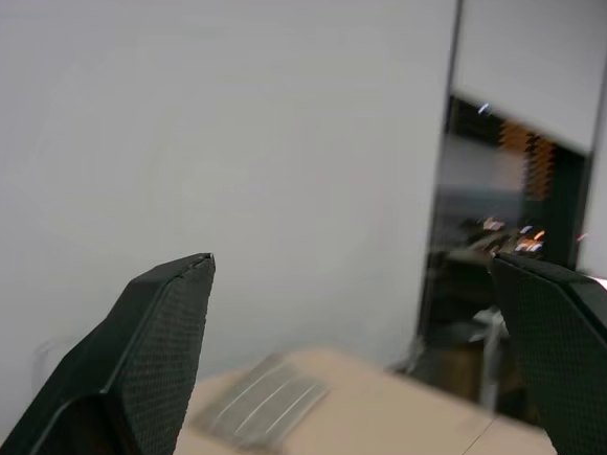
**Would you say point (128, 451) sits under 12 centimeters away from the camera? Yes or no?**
yes

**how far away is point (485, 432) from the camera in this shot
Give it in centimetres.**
61.0 centimeters

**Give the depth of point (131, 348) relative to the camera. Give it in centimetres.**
6.2 centimeters

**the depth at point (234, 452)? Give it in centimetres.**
51.1 centimeters

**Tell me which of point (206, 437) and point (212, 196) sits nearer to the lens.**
point (206, 437)

